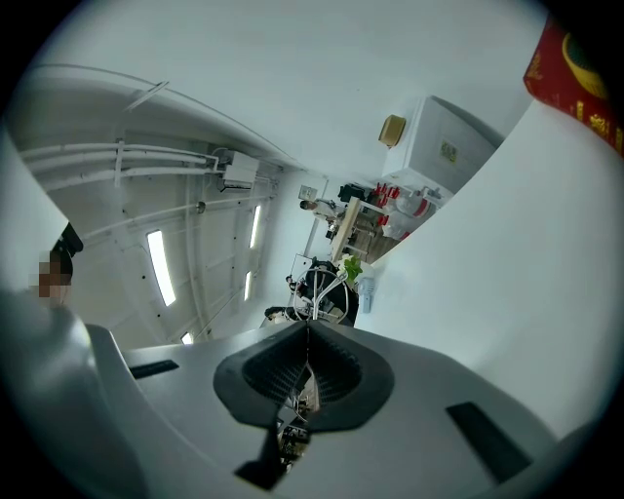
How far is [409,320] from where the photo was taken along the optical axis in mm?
335

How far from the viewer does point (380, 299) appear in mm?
540

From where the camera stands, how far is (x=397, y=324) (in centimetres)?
37.4

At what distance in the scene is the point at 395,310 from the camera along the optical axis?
42.0cm

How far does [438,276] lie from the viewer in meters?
0.301

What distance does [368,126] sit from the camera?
0.738 meters

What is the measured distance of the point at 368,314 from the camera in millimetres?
590

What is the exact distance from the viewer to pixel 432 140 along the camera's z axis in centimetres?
36.2

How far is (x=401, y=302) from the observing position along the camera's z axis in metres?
0.413
